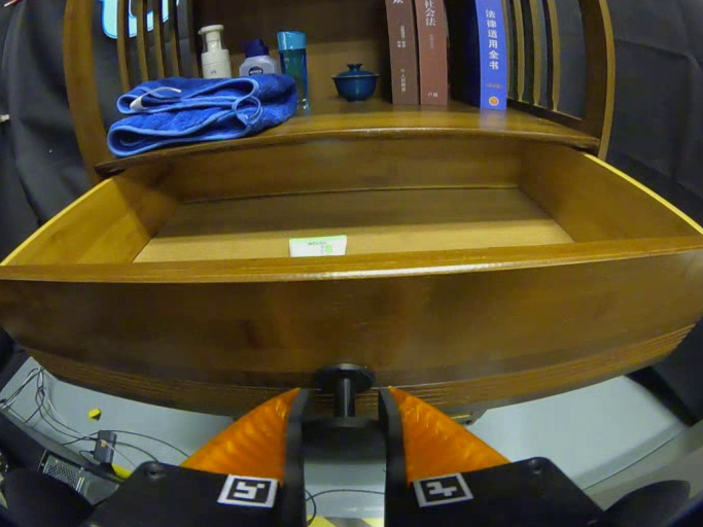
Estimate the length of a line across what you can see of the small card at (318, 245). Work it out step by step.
Real size ≈ 5.7 cm
Endpoints: (289, 247), (345, 244)
Apparent size = √((345 − 289)² + (247 − 244)²) = 56 px
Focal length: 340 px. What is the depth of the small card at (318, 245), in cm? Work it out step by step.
Depth = focal length × real size / apparent size = 340 × 5.7 / 56 = 34.6 cm
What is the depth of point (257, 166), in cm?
41.4
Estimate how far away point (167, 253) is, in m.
0.343
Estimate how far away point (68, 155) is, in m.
0.821
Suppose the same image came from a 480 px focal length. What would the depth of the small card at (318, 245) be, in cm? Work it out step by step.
Depth = focal length × real size / apparent size = 480 × 5.7 / 56 = 48.9 cm
